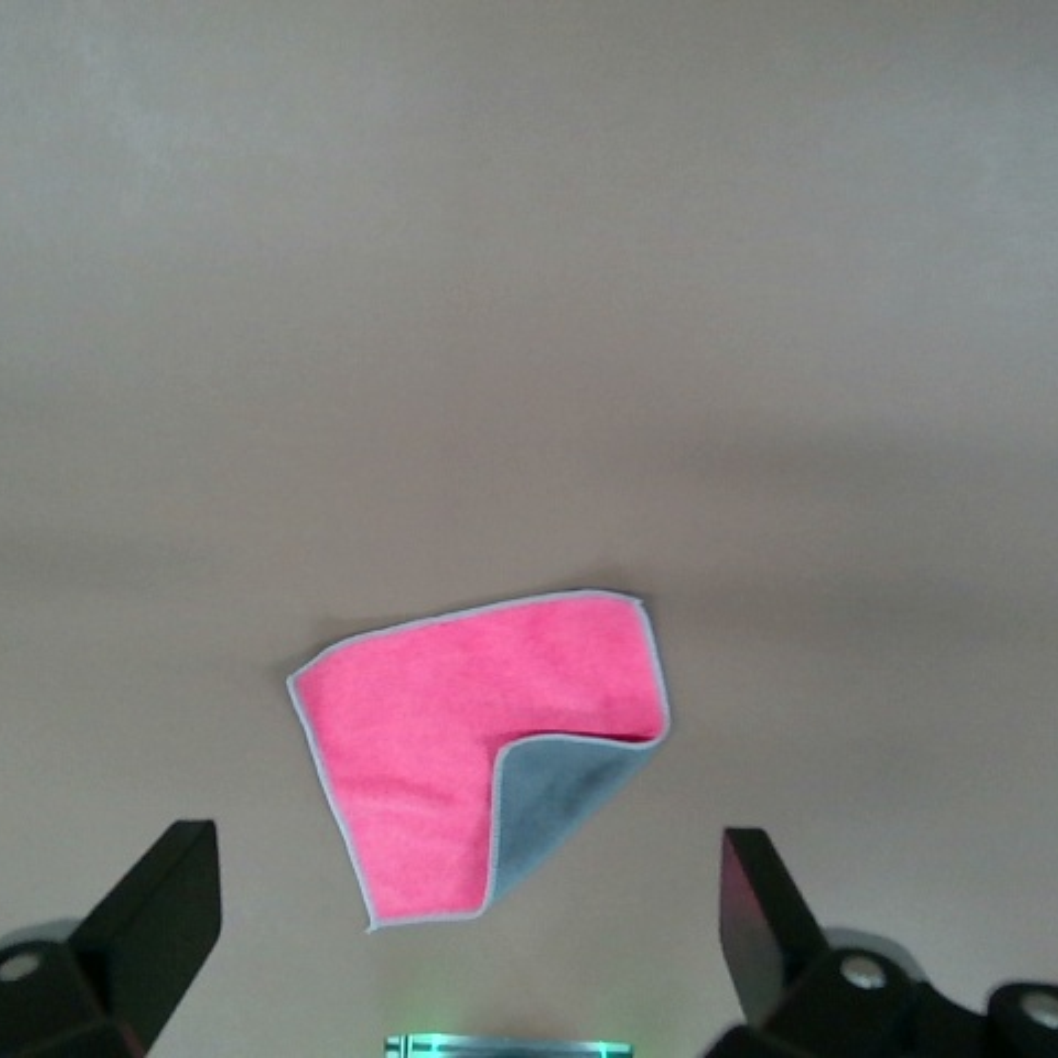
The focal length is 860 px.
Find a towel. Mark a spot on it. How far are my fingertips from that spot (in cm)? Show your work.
Where the fingertips would meet: at (478, 843), depth ≈ 16.4 cm
Towel: at (472, 732), depth ≈ 57.8 cm
Ahead = object depth − fingertip depth = 57.8 − 16.4 = 41.4 cm
Right of the fingertips ≈ -3.1 cm
Down from the fingertips ≈ 7.6 cm
Total distance = √(ahead² + right² + down²) = √(41.4² + (-3.1)² + 7.6²) = 42.2 cm
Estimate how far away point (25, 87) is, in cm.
44.7
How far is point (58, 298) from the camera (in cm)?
48.2
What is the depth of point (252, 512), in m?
0.53
